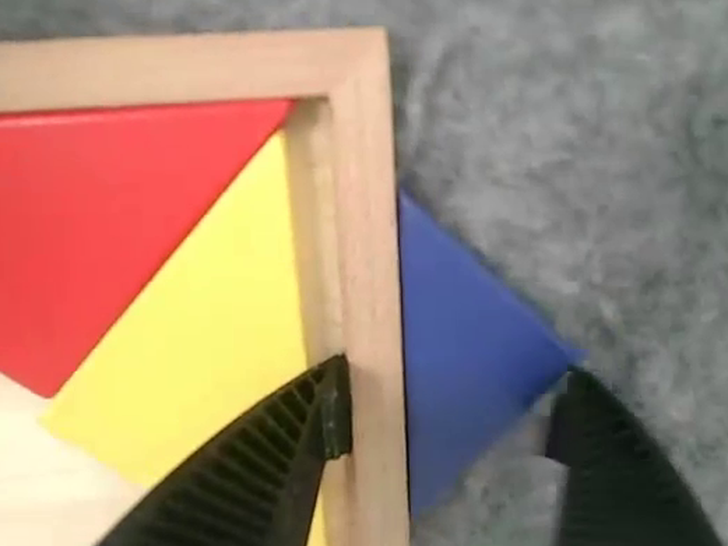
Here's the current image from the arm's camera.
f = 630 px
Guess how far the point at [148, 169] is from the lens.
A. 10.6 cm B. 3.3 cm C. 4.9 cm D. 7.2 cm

A

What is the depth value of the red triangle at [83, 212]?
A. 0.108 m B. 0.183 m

A

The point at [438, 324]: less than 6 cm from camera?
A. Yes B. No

B

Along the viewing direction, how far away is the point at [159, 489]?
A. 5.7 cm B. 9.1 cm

B

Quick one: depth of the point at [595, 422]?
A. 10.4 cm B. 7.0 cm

A

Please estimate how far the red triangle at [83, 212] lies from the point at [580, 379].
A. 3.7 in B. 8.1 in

A

